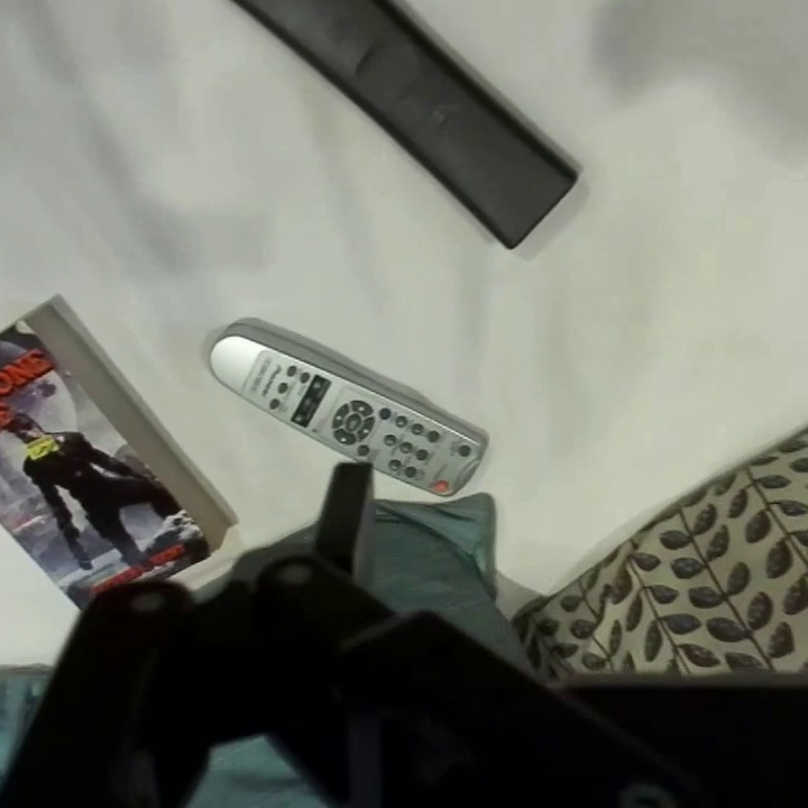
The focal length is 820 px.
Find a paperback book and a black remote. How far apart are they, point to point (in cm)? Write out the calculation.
Paperback book: pixel (61, 460), depth ≈ 47.6 cm
Black remote: pixel (431, 125), depth ≈ 40.8 cm
Difference in the image plane ≈ 27.4 cm
Depth difference = 47.6 − 40.8 = 6.8 cm
Total distance = √(difference in the image plane² + depth difference²) = √(27.4² + 6.8²) = 28.2 cm
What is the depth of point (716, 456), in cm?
49.4
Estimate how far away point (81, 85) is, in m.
0.417
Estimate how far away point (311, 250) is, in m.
0.452
